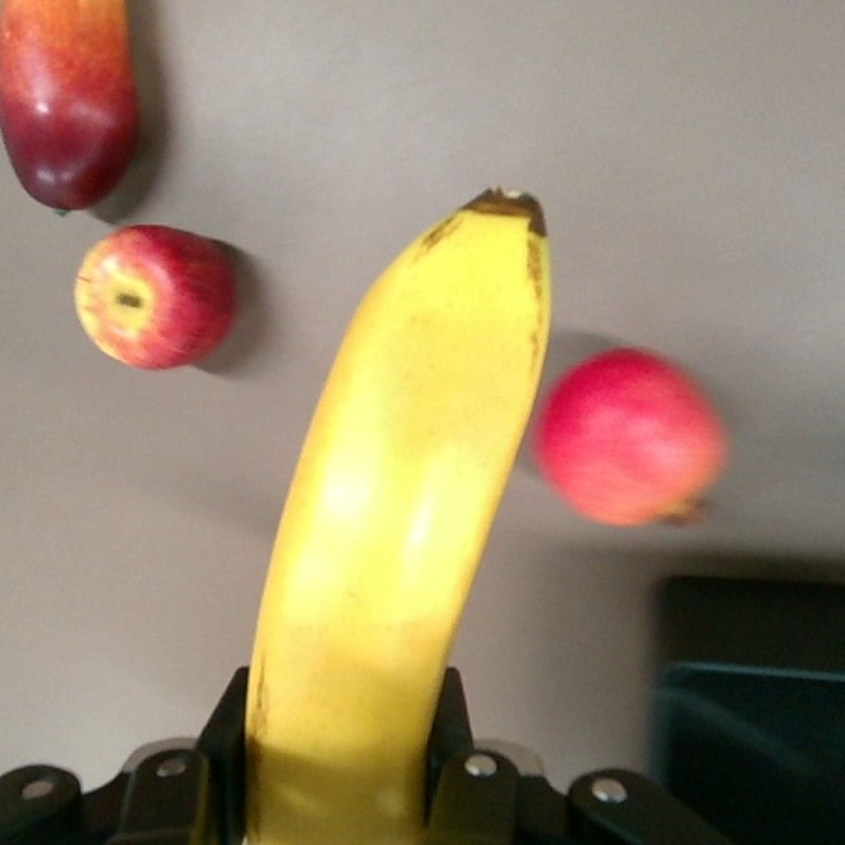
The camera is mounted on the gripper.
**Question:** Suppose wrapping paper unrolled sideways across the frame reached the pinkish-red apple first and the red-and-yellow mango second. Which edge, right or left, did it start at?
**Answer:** right

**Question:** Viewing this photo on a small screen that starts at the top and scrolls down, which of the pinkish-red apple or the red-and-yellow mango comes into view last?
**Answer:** the pinkish-red apple

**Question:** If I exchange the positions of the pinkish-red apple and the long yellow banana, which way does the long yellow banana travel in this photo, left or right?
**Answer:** right

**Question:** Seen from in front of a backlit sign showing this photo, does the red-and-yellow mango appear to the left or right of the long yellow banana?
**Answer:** left

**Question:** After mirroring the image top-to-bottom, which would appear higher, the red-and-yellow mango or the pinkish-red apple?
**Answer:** the pinkish-red apple

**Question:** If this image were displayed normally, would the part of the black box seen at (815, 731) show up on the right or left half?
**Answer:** right

